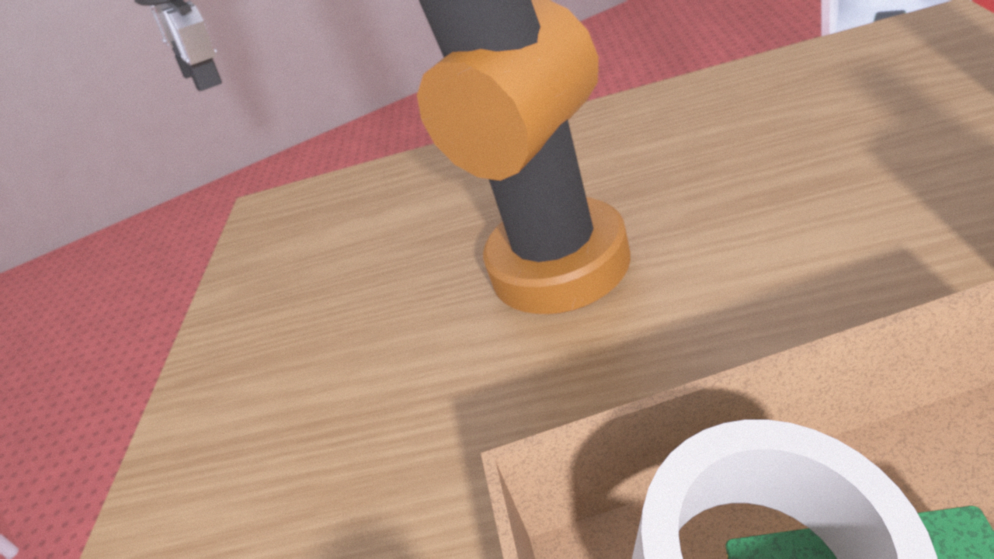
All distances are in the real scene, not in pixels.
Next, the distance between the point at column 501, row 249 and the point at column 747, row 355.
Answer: Around 20.1 cm
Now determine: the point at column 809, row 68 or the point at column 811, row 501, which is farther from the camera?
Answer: The point at column 809, row 68
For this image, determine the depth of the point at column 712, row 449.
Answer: Around 29.2 cm
